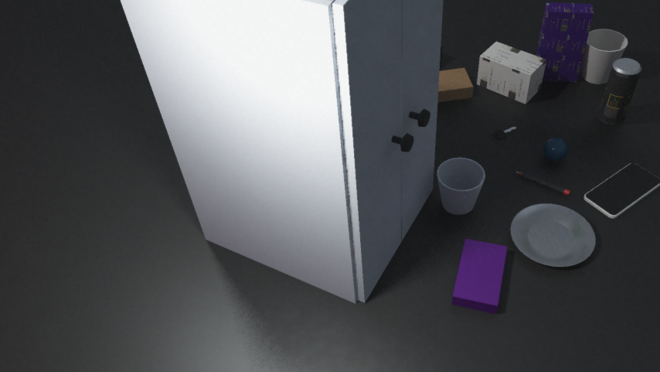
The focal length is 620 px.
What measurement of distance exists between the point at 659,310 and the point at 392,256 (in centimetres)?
43.5

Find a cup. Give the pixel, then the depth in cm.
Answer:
[460,179], 118.0 cm

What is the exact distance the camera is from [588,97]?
1.360 meters

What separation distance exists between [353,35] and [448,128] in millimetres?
680

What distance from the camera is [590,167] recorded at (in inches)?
47.91

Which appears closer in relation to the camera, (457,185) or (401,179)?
(401,179)

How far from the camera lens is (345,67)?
701 millimetres

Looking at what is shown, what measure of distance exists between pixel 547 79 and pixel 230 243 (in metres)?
0.805

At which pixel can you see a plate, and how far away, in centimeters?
[552,235], 110.5 centimeters

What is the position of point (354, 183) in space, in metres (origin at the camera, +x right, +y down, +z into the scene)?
(0.033, -0.003, 0.837)

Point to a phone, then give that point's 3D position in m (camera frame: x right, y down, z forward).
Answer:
[622,190], at (0.544, 0.009, 1.158)

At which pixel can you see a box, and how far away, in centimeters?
(480, 276), 103.3 centimeters

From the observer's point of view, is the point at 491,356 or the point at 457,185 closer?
the point at 491,356

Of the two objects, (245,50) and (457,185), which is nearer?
(245,50)

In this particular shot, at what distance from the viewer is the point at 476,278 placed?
1.031 m

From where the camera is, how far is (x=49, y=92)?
1537 mm

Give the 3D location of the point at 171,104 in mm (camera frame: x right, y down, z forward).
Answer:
(-232, -119, 919)

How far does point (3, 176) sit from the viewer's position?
1.337 meters

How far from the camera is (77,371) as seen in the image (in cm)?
100.1

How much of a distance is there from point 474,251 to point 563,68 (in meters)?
0.556

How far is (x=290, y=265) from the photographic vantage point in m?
1.072
